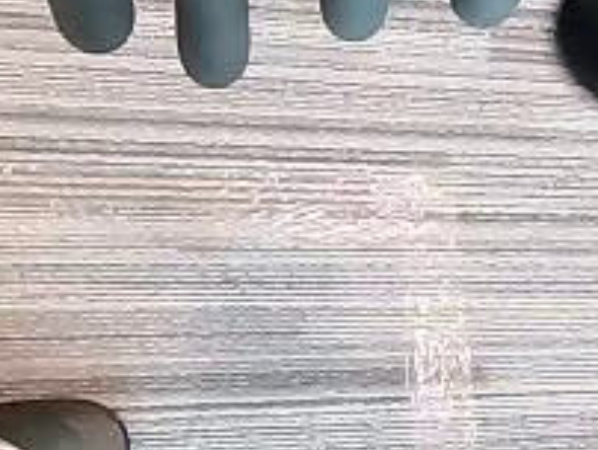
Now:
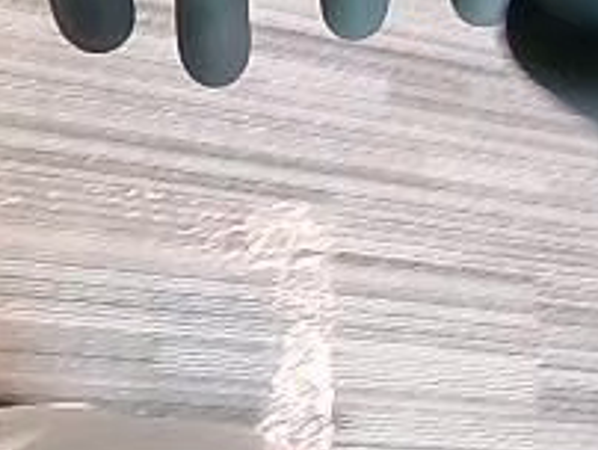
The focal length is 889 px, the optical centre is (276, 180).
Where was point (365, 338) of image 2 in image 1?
[495, 293]
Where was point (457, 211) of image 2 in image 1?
[572, 157]
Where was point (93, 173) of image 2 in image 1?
[221, 158]
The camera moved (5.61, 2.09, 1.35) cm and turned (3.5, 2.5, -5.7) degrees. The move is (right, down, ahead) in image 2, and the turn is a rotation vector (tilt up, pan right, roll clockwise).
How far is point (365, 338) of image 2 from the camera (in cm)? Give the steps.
Same point in image 1: (495, 293)
Lens distortion: small
With the camera's turn undone = (495, 293) rotated by (-3.5, -2.5, 5.7) degrees = (441, 367)
Disparity in x = 441 - 365 = 76 px
Pixels from centre = 441 - 276 = 165 px
Depth = (focal length * move right - pixels from centre * move ahead) / disparity = (889 * 5.61 - 165 * 1.35) / 76 = (4987.29 - 222.75) / 76 = 4764.54 / 76 = 62.7 cm
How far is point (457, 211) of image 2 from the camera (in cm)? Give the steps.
Same point in image 1: (572, 157)
Lens distortion: small
With the camera's turn undone = (572, 157) rotated by (-3.5, -2.5, 5.7) degrees = (528, 238)
Disparity in x = 528 - 457 = 71 px
Pixels from centre = 528 - 276 = 252 px
Depth = (focal length * move right - pixels from centre * move ahead) / disparity = (889 * 5.61 - 252 * 1.35) / 71 = (4987.29 - 340.2) / 71 = 4647.09 / 71 = 65.5 cm
